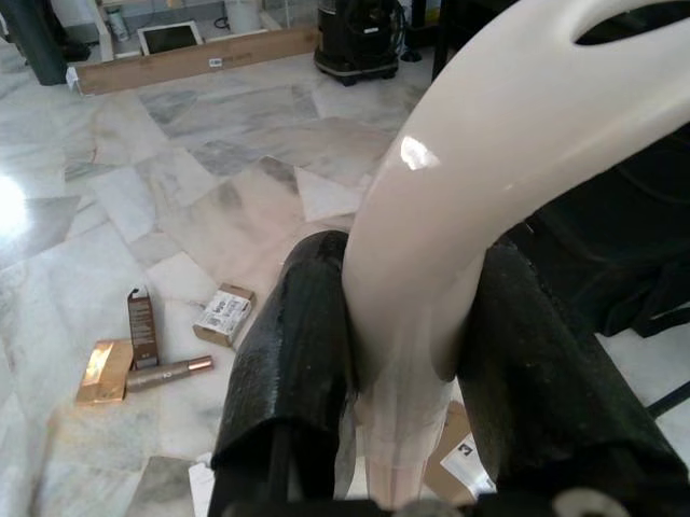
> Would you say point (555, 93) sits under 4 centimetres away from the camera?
nope
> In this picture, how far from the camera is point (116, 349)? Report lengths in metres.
That's 0.899 metres.
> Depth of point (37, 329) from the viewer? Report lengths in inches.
It's roughly 37.7 inches from the lens.
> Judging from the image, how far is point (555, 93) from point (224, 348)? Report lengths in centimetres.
About 90.9 centimetres apart.
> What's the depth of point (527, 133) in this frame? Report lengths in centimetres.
Point (527, 133) sits about 8.6 centimetres away.
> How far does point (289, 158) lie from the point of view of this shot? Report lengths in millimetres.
Looks like 1374 millimetres.
